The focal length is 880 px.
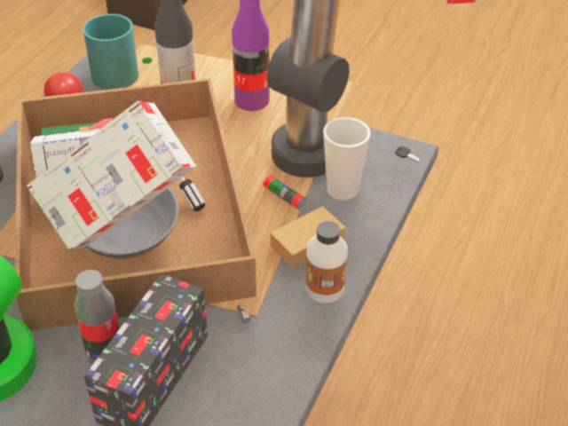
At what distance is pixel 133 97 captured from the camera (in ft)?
4.55

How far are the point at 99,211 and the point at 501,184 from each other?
145.4 centimetres

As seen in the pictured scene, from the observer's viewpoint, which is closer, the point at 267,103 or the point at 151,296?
the point at 151,296

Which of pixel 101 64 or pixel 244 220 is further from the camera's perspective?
pixel 101 64

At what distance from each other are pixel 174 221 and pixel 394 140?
417 millimetres

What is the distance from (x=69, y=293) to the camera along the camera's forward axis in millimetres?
1093

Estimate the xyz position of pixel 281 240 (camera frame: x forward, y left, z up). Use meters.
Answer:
(1.207, 0.003, -0.037)

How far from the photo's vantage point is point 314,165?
1.32 meters

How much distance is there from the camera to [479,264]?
6.893 ft

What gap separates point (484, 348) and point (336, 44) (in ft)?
4.00

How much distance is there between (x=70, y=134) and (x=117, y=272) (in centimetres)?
22.2

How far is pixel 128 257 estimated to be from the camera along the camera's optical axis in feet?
3.83

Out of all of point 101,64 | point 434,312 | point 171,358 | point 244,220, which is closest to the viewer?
point 171,358

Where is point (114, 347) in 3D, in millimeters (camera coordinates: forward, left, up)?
(995, 193, -153)

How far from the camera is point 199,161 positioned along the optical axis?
1.36 metres

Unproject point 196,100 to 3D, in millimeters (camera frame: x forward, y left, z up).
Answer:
(1417, 141, 182)

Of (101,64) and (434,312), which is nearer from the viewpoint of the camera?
(101,64)

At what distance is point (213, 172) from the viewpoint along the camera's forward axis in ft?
4.41

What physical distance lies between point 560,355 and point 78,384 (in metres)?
1.20

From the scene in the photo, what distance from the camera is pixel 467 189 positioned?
2290 mm

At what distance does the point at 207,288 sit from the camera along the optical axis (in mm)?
1140

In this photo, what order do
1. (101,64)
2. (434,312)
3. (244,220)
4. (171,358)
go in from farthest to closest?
1. (434,312)
2. (101,64)
3. (244,220)
4. (171,358)

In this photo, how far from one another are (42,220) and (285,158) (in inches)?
14.51
